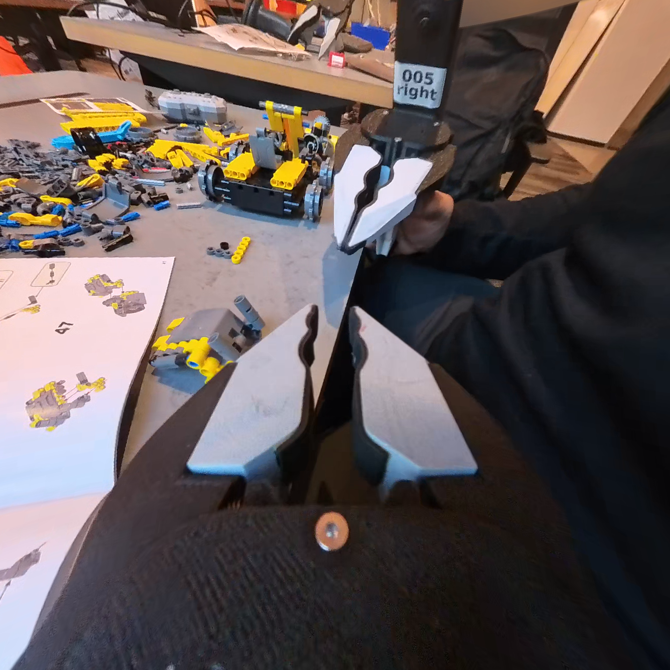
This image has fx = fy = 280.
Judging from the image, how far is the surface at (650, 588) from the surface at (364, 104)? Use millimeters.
796 mm

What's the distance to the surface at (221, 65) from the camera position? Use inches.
Approximately 22.8 in.

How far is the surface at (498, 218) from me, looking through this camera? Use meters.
Close to 0.274 m.

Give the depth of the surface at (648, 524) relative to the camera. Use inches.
I'd say 4.2 in.

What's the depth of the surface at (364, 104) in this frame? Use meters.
Roughly 0.622 m from the viewpoint.

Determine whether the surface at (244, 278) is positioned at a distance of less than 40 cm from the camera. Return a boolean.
true

